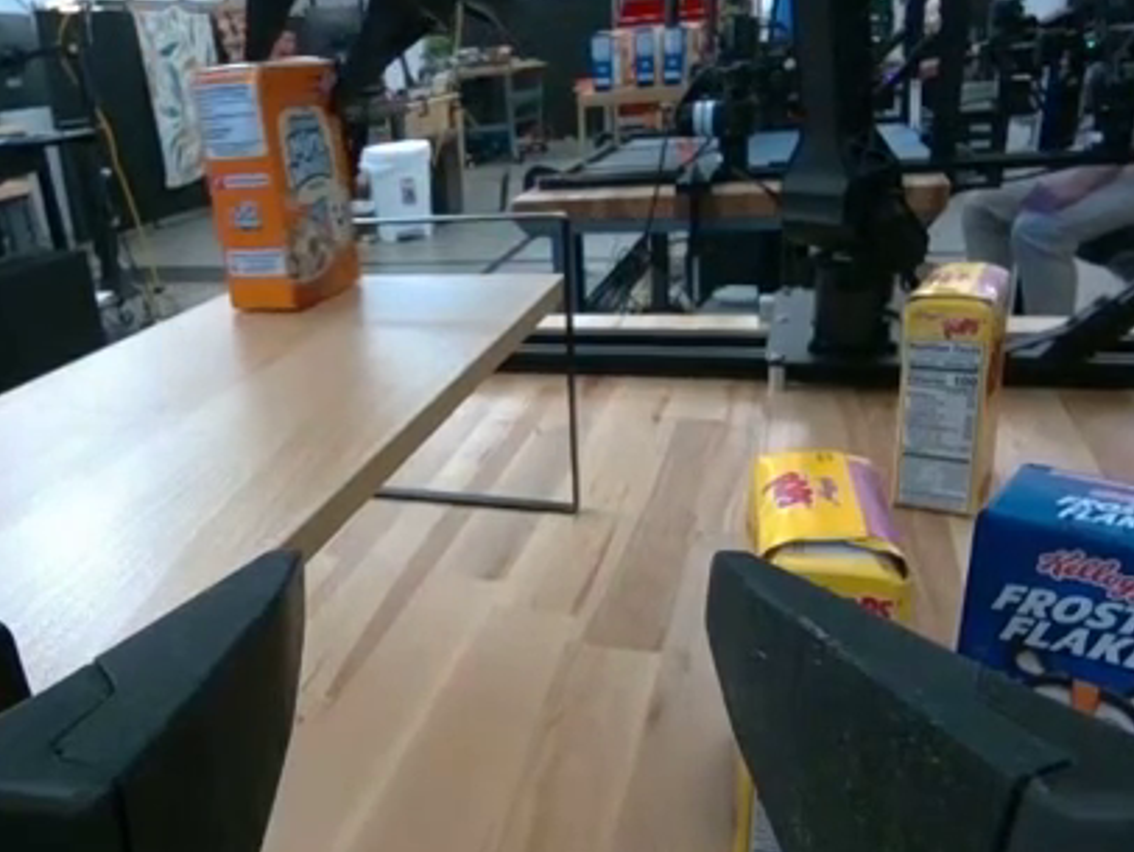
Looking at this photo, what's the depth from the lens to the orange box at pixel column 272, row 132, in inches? It's 17.4 inches away.
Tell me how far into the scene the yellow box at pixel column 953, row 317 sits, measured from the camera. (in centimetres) 46.7 centimetres, roughly.
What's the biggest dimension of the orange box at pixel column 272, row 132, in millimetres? My estimate is 118 millimetres.
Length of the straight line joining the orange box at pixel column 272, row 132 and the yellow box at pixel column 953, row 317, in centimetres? About 36.0 centimetres, straight-line.
